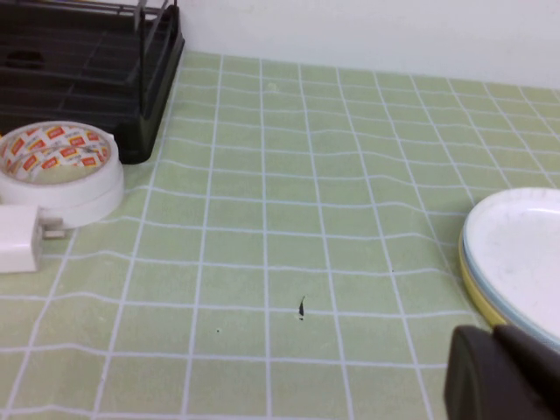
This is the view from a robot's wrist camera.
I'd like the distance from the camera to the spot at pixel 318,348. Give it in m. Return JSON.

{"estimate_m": 0.353}

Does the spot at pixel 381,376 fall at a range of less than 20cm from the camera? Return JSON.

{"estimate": false}

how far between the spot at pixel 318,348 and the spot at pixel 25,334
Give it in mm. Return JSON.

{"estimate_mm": 183}

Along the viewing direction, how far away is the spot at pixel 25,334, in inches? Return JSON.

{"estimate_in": 12.9}

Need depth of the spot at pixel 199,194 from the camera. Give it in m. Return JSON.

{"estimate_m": 0.444}

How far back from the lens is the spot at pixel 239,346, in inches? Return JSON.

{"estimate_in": 13.6}

